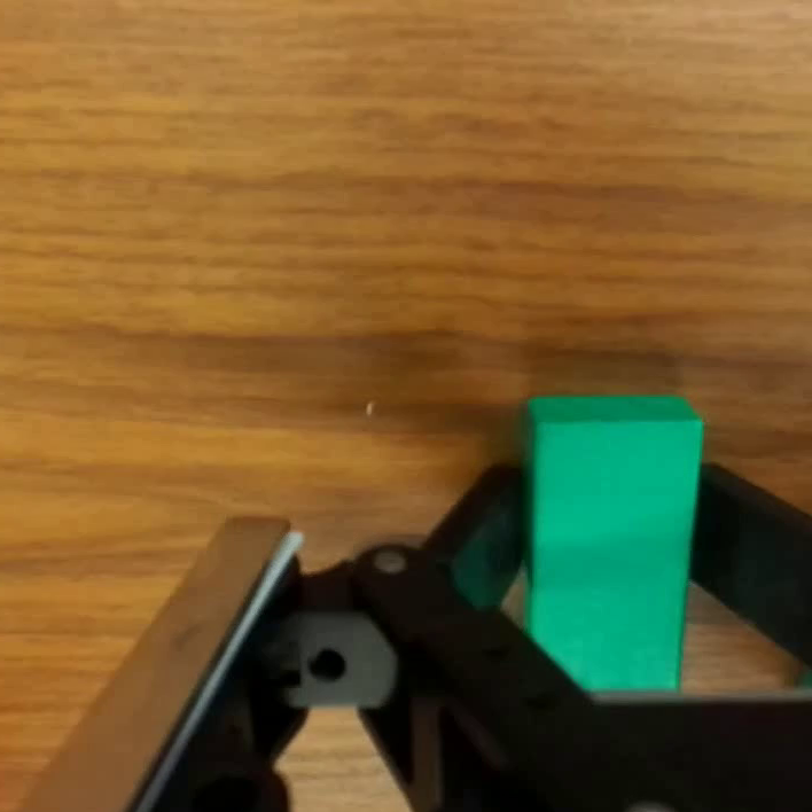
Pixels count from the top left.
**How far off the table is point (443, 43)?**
Its height is 0.0 in.

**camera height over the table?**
The camera is at 5.8 in.

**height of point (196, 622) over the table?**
Its height is 2.3 in.

